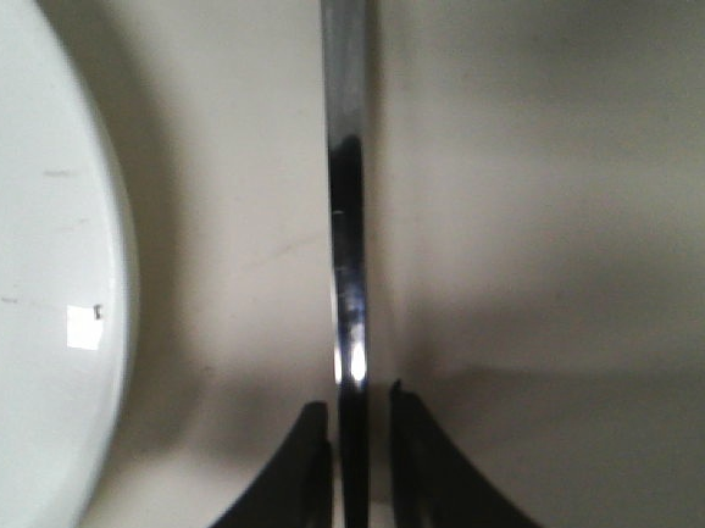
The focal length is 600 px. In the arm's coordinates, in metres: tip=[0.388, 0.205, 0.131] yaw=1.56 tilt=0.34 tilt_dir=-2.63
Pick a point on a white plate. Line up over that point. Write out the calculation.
White plate: pixel (46, 289)
Spot straight below the gripper: (372, 430)
Error right in the image: about -0.071 m
Error up in the image: about 0.030 m
Image right, in the arm's axes = (cos(yaw), sin(yaw)) = (cos(1.56), sin(1.56)) = (0.011, 1.000)
Image up, in the arm's axes = (-sin(yaw), cos(yaw)) = (-1.000, 0.011)
Move = error right * image right + error up * image up = -0.071 * (0.011, 1.000) + 0.030 * (-1.000, 0.011) = (-0.031, -0.071) m
Target = tip + move = (0.388, 0.205) + (-0.031, -0.071) = (0.357, 0.134) m
Distance to move = sqrt((-0.031)^2 + (-0.071)^2) = 0.077 m
Already lined up (within 0.02 m)? 0.077 >= 0.02, so no
